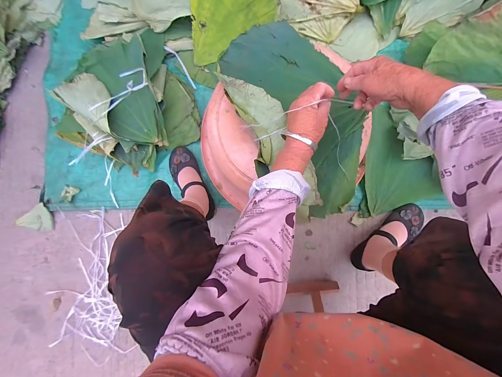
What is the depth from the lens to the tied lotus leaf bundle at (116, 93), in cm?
64.9
